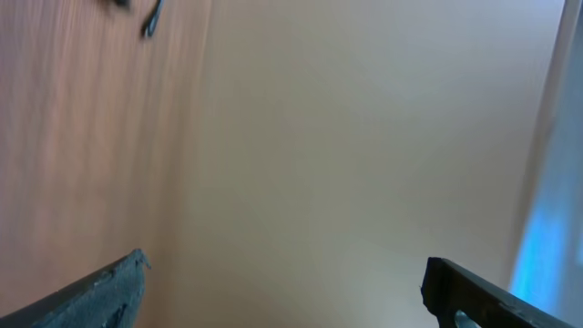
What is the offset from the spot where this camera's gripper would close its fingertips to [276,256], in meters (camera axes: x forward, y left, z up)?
(0.525, 0.025, -0.161)

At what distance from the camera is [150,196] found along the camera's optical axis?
1.361ft

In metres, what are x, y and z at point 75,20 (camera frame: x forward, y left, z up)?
(0.238, 0.174, 0.116)

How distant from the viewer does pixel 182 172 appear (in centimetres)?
53.3

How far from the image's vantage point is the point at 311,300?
24.47 inches

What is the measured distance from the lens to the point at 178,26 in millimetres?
448

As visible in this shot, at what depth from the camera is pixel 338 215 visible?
2.022 feet

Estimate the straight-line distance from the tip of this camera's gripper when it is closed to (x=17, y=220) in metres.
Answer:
0.220

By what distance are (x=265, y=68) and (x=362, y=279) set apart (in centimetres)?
48.3

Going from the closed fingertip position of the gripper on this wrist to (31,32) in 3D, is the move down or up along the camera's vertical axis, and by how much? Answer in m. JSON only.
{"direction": "up", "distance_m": 0.124}

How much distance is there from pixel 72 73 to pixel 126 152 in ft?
0.376

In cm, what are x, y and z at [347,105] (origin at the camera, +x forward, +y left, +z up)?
(60.9, -12.1, 11.9)

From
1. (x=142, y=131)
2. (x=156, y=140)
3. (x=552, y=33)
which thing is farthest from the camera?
(x=552, y=33)

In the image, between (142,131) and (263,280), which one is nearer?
(142,131)

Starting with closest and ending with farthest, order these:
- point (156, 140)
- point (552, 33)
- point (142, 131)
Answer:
point (142, 131)
point (156, 140)
point (552, 33)

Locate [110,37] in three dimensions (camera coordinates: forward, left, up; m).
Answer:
(0.287, 0.175, 0.123)

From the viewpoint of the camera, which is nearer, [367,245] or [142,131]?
[142,131]

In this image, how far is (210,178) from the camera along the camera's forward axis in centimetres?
61.5

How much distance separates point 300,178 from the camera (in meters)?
0.616

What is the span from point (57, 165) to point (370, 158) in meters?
0.516

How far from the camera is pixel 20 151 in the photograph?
7.94 inches

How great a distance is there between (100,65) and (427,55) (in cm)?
54.7

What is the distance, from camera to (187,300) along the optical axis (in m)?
0.620

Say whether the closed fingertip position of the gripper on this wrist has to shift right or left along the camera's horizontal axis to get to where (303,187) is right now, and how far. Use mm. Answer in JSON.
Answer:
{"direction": "right", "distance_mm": 32}

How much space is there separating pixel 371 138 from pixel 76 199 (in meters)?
0.507

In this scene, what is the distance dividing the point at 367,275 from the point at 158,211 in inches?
17.07
